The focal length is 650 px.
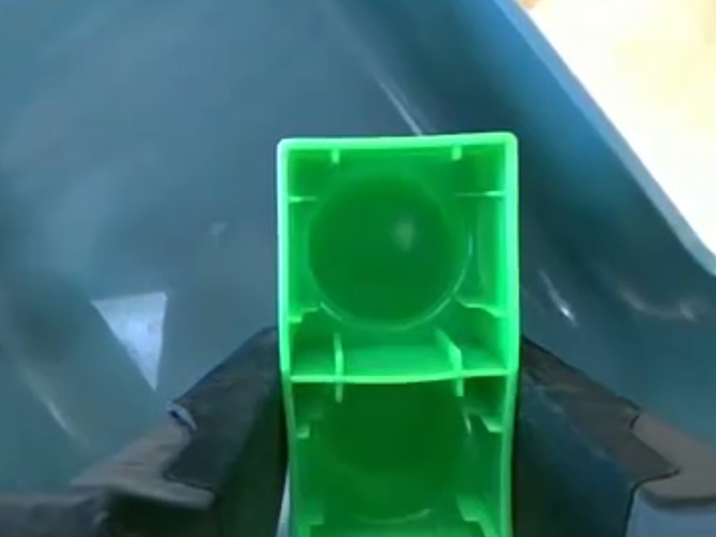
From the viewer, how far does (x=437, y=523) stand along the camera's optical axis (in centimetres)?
9.8

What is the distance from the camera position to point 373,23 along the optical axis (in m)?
0.151

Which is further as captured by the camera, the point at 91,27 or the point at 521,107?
the point at 91,27

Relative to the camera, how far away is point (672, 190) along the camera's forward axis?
0.159m

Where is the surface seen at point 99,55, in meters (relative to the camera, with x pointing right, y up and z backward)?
(-0.063, 0.052, -0.153)

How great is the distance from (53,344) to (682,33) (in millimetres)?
170

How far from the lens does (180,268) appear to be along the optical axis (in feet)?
0.502

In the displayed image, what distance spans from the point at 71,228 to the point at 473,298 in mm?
107

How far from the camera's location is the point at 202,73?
151 mm

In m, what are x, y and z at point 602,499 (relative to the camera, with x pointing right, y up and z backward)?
(0.024, -0.023, -0.066)

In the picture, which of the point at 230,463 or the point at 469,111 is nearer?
the point at 230,463

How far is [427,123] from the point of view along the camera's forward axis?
0.155 meters

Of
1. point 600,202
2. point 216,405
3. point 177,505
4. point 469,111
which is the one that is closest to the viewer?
point 177,505

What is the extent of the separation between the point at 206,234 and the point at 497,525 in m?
0.092

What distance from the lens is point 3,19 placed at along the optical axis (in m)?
0.154

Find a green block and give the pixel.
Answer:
(397, 356)

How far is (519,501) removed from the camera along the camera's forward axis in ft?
0.281
